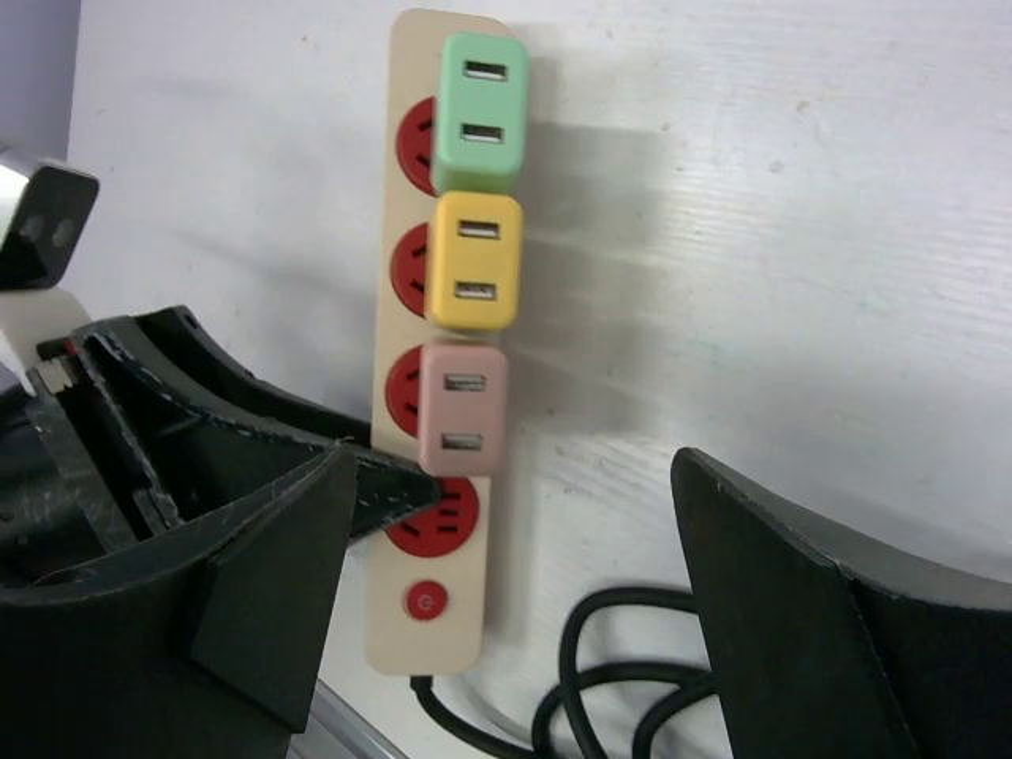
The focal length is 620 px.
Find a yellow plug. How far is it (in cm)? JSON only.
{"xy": [472, 277], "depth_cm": 18.1}
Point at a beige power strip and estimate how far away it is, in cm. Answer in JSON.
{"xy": [405, 644], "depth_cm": 23.9}
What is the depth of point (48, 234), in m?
0.201
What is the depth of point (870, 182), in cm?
18.3
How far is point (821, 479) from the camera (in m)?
0.194
